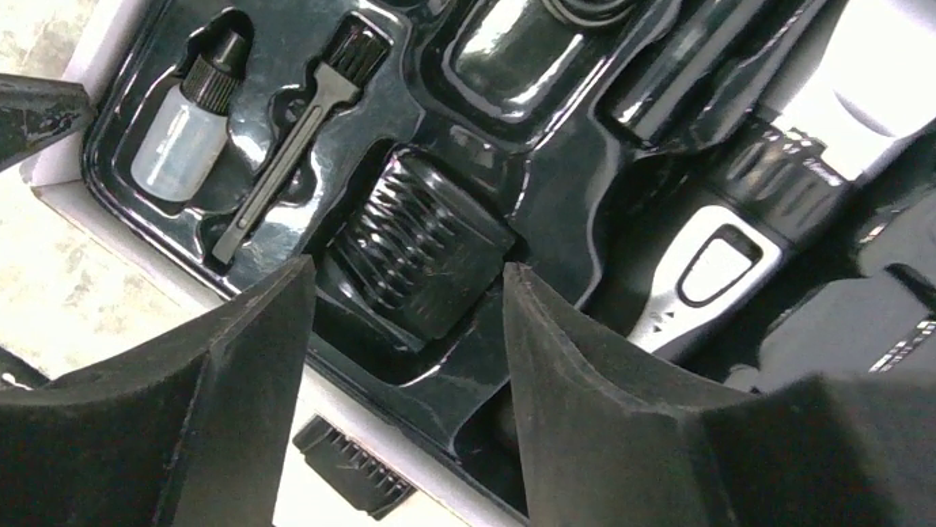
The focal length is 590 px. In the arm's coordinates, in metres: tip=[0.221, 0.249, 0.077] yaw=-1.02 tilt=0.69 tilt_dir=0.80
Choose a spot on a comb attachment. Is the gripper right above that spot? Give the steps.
Comb attachment: pixel (417, 242)
Spot straight below the gripper: (419, 252)
Gap right in the image ≈ -0.001 m
Gap up in the image ≈ 0.003 m
Image right, in the arm's axes = (cos(yaw), sin(yaw)) = (cos(-1.02), sin(-1.02)) = (0.523, -0.852)
Image up, in the arm's axes = (-sin(yaw), cos(yaw)) = (0.852, 0.523)
Move = gap right · image right + gap up · image up = -0.001 · (0.523, -0.852) + 0.003 · (0.852, 0.523) = (0.002, 0.002) m
Target = tip + move = (0.221, 0.249) + (0.002, 0.002) = (0.223, 0.251) m
Length of the move = √(0.002² + 0.002²) = 0.003 m
Lined up (within 0.02 m)? 0.003 < 0.02, so yes
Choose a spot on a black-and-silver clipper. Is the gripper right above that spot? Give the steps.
Black-and-silver clipper: pixel (765, 201)
Spot straight below the gripper: (419, 252)
Gap right in the image ≈ 0.087 m
Gap up in the image ≈ 0.018 m
Image right, in the arm's axes = (cos(yaw), sin(yaw)) = (cos(-1.02), sin(-1.02)) = (0.523, -0.852)
Image up, in the arm's axes = (-sin(yaw), cos(yaw)) = (0.852, 0.523)
Move = gap right · image right + gap up · image up = 0.087 · (0.523, -0.852) + 0.018 · (0.852, 0.523) = (0.061, -0.065) m
Target = tip + move = (0.221, 0.249) + (0.061, -0.065) = (0.282, 0.184) m
Length of the move = √(0.061² + (-0.065)²) = 0.089 m
Lined up (within 0.02 m)? 0.089 ≥ 0.02, so no
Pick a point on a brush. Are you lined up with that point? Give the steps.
Brush: pixel (290, 147)
Spot straight below the gripper: (419, 252)
Gap right in the image ≈ -0.036 m
Gap up in the image ≈ 0.029 m
Image right, in the arm's axes = (cos(yaw), sin(yaw)) = (cos(-1.02), sin(-1.02)) = (0.523, -0.852)
Image up, in the arm's axes = (-sin(yaw), cos(yaw)) = (0.852, 0.523)
Move = gap right · image right + gap up · image up = -0.036 · (0.523, -0.852) + 0.029 · (0.852, 0.523) = (0.006, 0.046) m
Target = tip + move = (0.221, 0.249) + (0.006, 0.046) = (0.227, 0.295) m
Length of the move = √(0.006² + 0.046²) = 0.046 m
Lined up (within 0.02 m)? 0.046 ≥ 0.02, so no
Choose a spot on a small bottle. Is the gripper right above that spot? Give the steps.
Small bottle: pixel (180, 135)
Spot straight below the gripper: (419, 252)
Gap right in the image ≈ -0.069 m
Gap up in the image ≈ 0.032 m
Image right, in the arm's axes = (cos(yaw), sin(yaw)) = (cos(-1.02), sin(-1.02)) = (0.523, -0.852)
Image up, in the arm's axes = (-sin(yaw), cos(yaw)) = (0.852, 0.523)
Move = gap right · image right + gap up · image up = -0.069 · (0.523, -0.852) + 0.032 · (0.852, 0.523) = (-0.009, 0.076) m
Target = tip + move = (0.221, 0.249) + (-0.009, 0.076) = (0.212, 0.325) m
Length of the move = √((-0.009)² + 0.076²) = 0.077 m
Lined up (within 0.02 m)? 0.077 ≥ 0.02, so no
